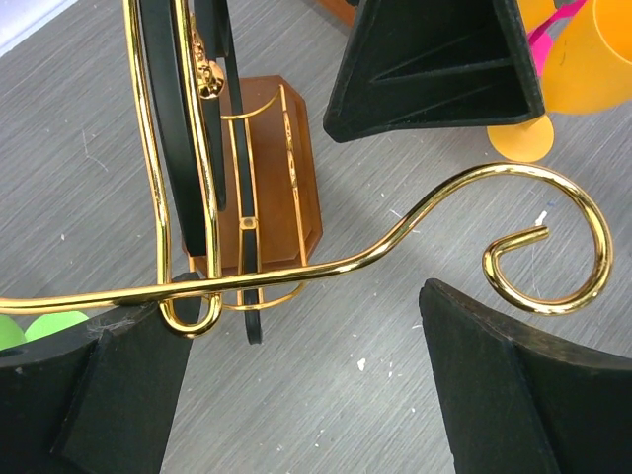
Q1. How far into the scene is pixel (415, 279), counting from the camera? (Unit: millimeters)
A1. 386 millimetres

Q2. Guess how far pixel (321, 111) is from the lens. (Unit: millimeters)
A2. 423 millimetres

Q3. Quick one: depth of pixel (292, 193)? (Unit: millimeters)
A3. 383 millimetres

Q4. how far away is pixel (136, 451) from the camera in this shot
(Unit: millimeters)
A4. 97 millimetres

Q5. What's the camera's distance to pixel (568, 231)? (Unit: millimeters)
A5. 402 millimetres

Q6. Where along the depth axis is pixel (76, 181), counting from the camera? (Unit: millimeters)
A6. 398 millimetres

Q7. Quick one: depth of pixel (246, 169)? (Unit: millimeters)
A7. 365 millimetres

